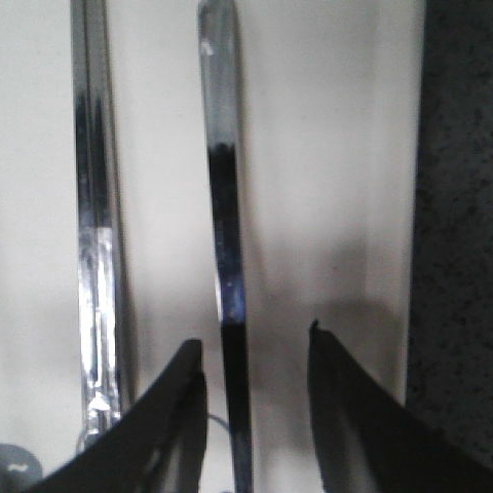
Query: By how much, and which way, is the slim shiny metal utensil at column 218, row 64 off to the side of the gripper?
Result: left 1.1 cm
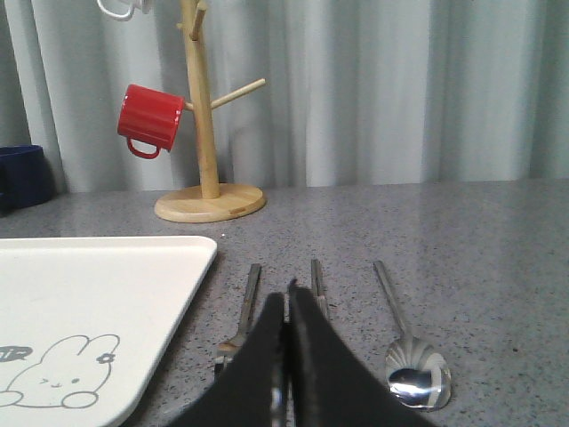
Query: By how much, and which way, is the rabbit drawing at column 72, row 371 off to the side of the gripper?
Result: left 13.6 cm
